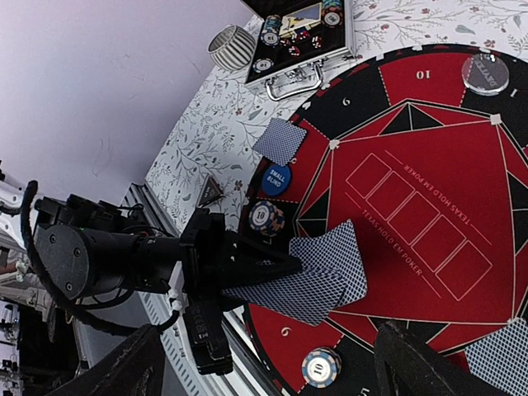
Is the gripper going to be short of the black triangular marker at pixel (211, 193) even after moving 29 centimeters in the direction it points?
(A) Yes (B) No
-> A
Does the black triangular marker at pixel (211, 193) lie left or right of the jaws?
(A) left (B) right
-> A
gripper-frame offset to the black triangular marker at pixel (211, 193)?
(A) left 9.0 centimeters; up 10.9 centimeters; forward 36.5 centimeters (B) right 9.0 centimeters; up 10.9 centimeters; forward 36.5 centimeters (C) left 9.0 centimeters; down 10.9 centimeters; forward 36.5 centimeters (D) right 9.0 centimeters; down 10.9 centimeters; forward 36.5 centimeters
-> C
